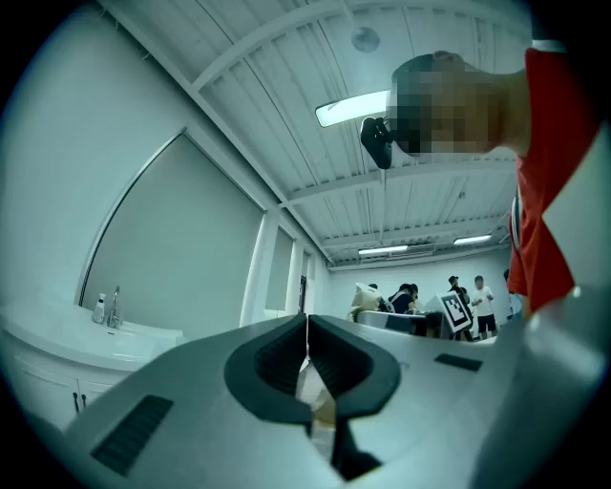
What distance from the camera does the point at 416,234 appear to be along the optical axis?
277.6 cm

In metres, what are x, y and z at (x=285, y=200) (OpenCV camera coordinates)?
(-0.309, -0.679, 2.140)

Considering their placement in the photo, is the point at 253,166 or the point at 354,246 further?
the point at 354,246

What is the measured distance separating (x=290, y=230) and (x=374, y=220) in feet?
5.561

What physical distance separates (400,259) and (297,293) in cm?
316.9

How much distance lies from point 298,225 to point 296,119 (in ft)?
6.153

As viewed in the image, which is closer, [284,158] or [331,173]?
[284,158]

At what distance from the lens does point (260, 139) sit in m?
1.453

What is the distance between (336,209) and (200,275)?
2295 mm

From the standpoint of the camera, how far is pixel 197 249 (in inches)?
46.69

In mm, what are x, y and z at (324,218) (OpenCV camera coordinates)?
(361, -525, 2849)

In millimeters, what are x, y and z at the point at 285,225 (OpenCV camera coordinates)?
(-362, -331, 2547)

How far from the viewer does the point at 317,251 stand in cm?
370.1

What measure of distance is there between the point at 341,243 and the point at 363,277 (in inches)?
61.60

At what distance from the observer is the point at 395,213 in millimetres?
2499

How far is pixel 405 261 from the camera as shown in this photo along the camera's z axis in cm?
367.1

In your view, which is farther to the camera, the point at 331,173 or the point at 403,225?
the point at 403,225

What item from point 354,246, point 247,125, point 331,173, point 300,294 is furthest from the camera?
point 354,246

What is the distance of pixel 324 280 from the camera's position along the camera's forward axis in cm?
390.3

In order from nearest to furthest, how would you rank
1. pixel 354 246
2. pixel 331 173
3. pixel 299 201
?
pixel 331 173 → pixel 299 201 → pixel 354 246

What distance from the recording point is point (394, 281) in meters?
3.795

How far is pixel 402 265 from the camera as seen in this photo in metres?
3.879

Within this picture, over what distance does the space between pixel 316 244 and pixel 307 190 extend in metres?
1.827
